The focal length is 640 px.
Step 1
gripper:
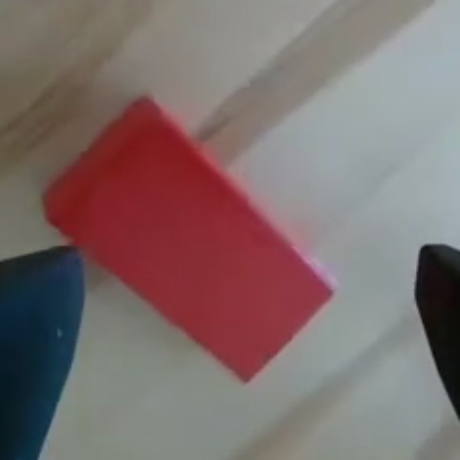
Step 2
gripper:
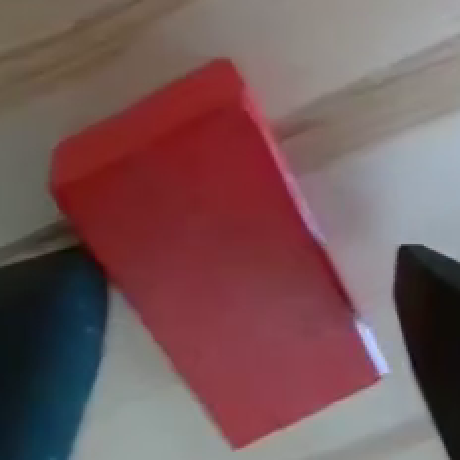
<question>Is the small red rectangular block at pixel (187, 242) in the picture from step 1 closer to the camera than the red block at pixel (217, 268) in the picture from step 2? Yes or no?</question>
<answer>no</answer>
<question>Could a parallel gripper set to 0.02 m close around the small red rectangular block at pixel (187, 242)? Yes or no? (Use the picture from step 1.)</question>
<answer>no</answer>
